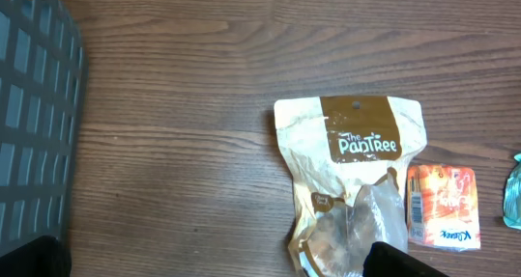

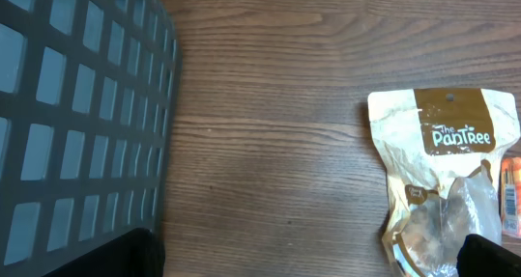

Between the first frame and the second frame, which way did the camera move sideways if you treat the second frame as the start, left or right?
right
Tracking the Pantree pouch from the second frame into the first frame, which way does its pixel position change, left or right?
left
